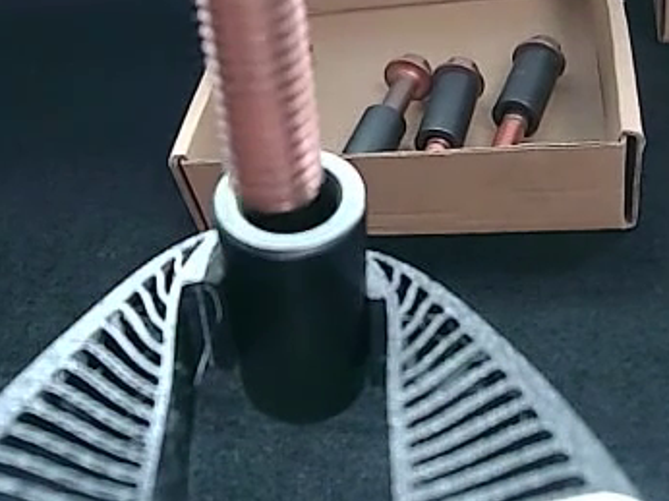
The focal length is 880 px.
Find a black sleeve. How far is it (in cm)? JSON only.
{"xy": [292, 293], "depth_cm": 11.3}
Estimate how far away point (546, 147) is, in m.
0.270
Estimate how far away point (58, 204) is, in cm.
36.3
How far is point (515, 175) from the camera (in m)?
0.279
